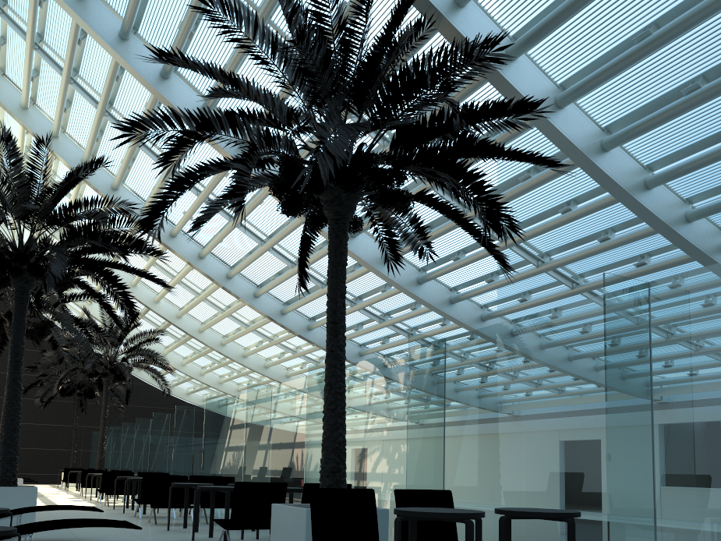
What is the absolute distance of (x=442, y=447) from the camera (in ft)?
25.2

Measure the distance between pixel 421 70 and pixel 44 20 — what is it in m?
11.1

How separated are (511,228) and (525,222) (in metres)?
3.93

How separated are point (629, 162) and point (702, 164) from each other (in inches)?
39.7

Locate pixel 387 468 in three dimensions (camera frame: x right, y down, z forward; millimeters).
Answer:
(354, 2594, 8709)

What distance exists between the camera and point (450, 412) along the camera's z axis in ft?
25.3

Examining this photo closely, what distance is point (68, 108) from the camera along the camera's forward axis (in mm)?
17832

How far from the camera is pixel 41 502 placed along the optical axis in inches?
680

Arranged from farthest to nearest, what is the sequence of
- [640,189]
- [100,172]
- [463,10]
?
[100,172], [640,189], [463,10]

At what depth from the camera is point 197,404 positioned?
36565 millimetres

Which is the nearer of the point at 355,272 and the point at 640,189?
the point at 640,189

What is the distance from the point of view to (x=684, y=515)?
16.1ft

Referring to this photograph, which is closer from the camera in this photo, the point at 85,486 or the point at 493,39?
the point at 493,39

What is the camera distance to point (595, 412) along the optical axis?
19.2 ft

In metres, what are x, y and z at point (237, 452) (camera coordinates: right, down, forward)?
(-2.64, 3.87, 14.12)

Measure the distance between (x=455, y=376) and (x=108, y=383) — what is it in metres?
19.8

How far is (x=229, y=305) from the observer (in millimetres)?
22820

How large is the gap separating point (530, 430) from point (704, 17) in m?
5.00

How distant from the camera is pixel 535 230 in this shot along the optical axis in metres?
12.4

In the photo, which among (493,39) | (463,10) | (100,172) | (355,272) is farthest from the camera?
(100,172)

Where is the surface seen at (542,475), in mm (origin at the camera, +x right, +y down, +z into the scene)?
(1730, 1928, 6255)

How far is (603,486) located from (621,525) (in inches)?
27.1

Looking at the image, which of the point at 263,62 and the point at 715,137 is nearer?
the point at 263,62
